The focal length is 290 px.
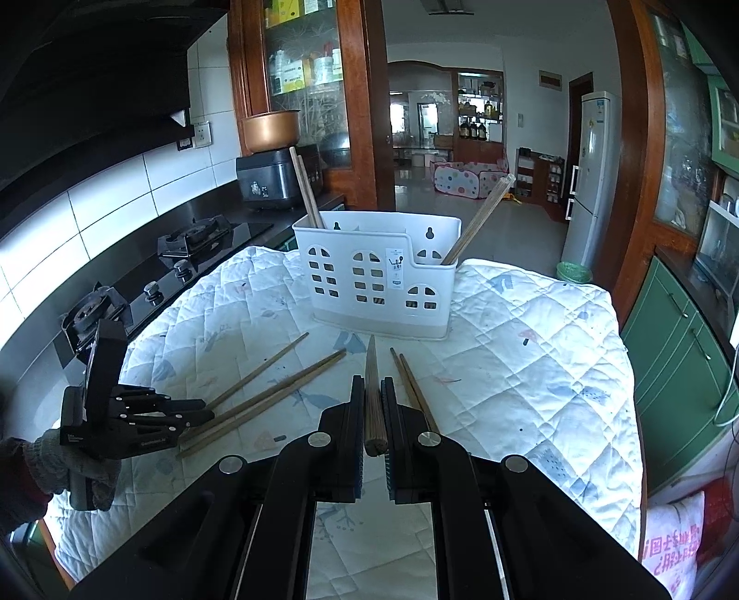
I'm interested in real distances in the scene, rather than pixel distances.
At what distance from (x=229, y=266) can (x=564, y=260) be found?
7.633 ft

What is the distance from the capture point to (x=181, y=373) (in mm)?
335

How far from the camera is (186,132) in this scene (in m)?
0.752

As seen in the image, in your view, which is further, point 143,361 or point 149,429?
point 143,361

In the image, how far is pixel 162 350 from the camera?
14.69 inches

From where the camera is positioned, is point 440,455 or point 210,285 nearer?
point 440,455

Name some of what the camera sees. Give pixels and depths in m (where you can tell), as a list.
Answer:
- white slotted utensil holder (377, 282): 0.327 m
- single chopstick (372, 397)
- gas hob (194, 240): 0.736 m

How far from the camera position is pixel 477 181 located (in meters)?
3.321

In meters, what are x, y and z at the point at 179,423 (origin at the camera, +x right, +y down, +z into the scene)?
(-0.185, 0.107, 0.220)

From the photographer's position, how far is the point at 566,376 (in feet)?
0.921

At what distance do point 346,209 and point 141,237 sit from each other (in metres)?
0.848

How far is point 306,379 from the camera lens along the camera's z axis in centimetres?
32.0

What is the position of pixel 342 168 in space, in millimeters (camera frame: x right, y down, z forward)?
(-106, -601, 1058)

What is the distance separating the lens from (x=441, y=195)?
3.655 m

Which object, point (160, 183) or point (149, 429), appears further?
point (160, 183)

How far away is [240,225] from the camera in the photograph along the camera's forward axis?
0.891 metres

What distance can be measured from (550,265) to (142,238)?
2.686m

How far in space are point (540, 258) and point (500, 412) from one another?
240.3cm
